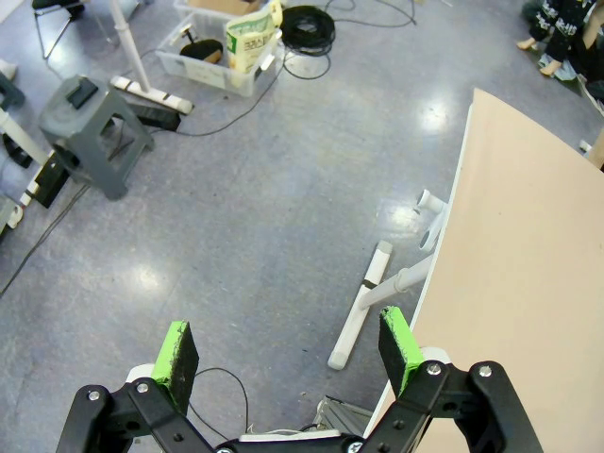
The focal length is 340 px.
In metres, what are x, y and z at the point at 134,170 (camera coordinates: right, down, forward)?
(-0.765, -0.280, 1.424)

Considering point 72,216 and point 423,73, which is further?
point 423,73

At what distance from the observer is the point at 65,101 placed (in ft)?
3.499

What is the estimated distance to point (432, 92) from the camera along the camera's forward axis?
1643 millimetres

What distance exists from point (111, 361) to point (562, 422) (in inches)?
56.36

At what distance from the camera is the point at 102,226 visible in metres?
1.337

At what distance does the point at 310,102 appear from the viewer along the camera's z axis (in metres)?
1.561

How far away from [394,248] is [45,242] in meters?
1.587

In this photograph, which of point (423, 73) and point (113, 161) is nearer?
point (113, 161)

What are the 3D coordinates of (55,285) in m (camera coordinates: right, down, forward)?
(-1.105, 0.242, 1.243)

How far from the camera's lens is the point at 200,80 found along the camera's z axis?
1.560 meters

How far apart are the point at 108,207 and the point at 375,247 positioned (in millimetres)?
1176

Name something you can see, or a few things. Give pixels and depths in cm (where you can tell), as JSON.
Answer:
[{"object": "clear bin", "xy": [212, 61]}, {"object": "grey floor", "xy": [265, 189], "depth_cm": 141.1}, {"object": "grey step stool", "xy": [95, 127], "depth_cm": 108.8}]

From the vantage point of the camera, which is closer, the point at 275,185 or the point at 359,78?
the point at 275,185

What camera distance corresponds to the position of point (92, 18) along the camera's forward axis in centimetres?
184.0

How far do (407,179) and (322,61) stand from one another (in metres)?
0.784

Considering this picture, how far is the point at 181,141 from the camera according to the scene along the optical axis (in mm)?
1474

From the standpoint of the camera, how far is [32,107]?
5.214 ft
